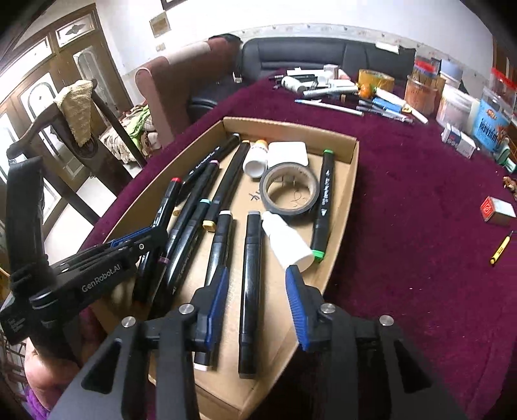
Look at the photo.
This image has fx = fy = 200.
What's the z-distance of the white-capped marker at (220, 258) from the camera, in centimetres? 16.7
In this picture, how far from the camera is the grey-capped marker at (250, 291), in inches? 5.8
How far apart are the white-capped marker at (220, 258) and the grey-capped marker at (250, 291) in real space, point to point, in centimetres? 4.0
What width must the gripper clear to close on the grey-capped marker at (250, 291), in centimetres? 1.5
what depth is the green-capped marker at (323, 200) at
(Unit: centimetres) 18.6
